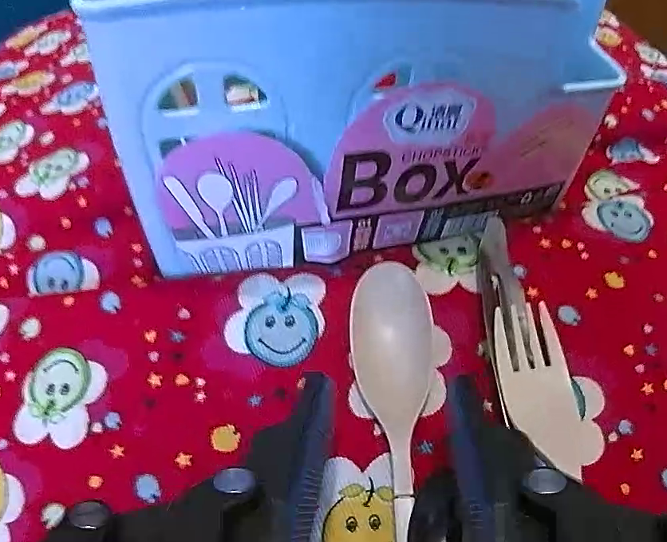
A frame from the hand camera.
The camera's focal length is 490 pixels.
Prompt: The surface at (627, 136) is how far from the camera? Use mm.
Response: 255mm.

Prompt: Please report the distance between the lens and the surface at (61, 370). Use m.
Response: 0.158m.

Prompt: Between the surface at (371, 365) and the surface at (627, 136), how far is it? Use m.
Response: 0.225m.

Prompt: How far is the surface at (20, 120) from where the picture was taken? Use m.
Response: 0.251m.

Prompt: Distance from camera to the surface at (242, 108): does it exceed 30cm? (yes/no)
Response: No.

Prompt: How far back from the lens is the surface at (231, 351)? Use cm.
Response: 16.4cm.

